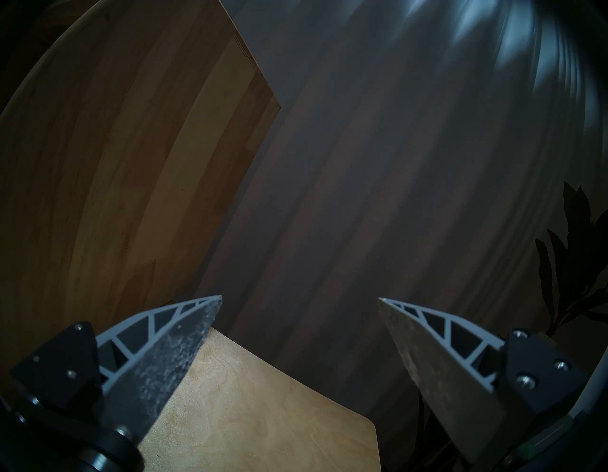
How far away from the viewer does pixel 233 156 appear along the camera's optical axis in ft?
1.096

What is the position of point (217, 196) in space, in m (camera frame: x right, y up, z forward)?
(-0.131, 0.059, 0.359)

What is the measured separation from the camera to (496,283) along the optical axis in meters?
0.811

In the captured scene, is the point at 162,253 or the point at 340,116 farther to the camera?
the point at 340,116

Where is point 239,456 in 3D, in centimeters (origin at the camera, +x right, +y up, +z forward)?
(-6.9, -25.1, 21.7)

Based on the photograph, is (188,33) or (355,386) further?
(355,386)

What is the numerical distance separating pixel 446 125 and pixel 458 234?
1.357 ft

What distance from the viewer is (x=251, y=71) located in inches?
10.04

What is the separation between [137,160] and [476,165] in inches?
40.53

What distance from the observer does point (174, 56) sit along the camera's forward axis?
156 millimetres

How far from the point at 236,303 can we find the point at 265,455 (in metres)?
0.723

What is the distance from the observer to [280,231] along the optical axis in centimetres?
88.0

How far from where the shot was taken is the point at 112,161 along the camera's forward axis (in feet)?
0.529

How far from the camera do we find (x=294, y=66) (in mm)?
848

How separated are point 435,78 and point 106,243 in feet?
3.625

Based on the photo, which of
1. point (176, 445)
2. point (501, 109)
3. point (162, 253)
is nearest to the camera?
point (176, 445)

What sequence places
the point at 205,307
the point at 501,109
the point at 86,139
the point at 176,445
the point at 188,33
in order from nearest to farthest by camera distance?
1. the point at 205,307
2. the point at 86,139
3. the point at 188,33
4. the point at 176,445
5. the point at 501,109

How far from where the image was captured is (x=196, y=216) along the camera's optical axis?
13.01 inches

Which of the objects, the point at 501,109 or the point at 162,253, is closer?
the point at 162,253

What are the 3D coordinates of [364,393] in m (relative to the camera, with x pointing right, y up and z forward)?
(0.271, -0.674, 0.904)

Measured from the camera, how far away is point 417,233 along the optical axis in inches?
32.79

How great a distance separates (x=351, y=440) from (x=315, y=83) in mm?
1043

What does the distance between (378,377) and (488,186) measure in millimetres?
875
